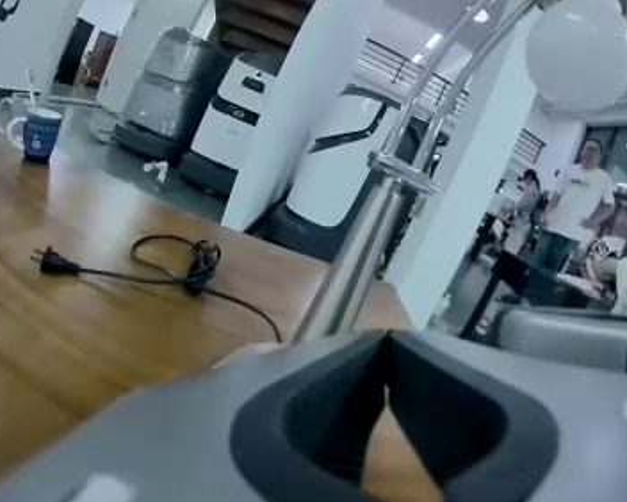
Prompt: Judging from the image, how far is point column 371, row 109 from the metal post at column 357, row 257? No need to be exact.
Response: Roughly 133 cm in a straight line.

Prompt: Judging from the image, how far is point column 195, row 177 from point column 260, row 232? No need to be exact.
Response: Roughly 68 cm in a straight line.

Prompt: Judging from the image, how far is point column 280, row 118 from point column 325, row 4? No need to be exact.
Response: Roughly 57 cm in a straight line.

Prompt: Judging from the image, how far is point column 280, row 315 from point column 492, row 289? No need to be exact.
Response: Roughly 129 cm in a straight line.

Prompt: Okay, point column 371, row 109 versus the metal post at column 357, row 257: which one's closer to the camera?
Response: That's the metal post at column 357, row 257.

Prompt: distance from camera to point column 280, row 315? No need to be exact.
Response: 39 cm or so.

